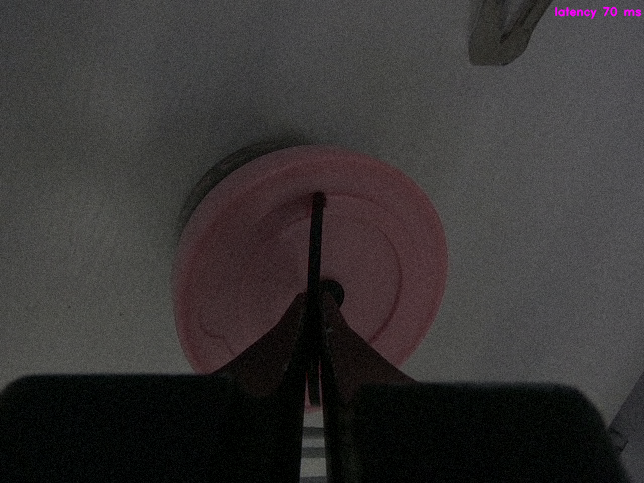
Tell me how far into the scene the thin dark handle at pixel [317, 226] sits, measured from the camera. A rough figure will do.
0.15 m
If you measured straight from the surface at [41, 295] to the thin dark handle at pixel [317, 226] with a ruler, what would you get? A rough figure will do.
0.15 m
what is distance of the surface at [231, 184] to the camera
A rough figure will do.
0.15 m
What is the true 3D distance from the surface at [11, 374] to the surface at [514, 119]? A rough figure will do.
0.34 m
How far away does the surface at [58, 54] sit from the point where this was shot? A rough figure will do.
0.17 m
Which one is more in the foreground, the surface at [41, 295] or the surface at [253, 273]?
the surface at [253, 273]
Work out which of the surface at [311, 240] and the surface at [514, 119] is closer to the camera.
the surface at [311, 240]
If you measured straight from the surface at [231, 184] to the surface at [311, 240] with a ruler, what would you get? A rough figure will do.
0.04 m
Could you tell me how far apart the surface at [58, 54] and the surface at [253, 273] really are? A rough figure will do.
0.13 m
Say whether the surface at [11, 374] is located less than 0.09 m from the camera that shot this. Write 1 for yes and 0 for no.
0
